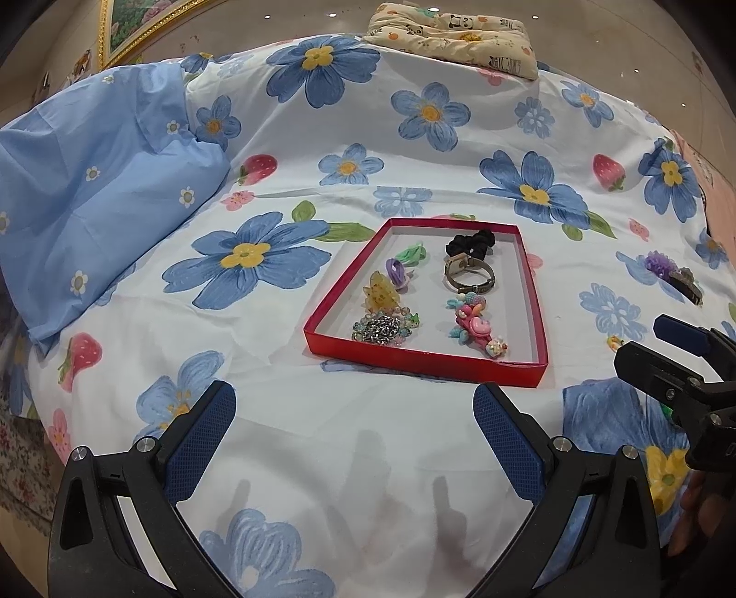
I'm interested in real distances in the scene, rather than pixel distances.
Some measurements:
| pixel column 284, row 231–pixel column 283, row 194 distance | 145 millimetres |
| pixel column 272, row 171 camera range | 633 millimetres |
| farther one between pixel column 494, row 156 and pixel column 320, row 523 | pixel column 494, row 156 |
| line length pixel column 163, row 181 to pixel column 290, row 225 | 341 millimetres |
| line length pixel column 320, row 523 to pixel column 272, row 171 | 706 millimetres |
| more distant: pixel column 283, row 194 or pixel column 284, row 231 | pixel column 283, row 194 |
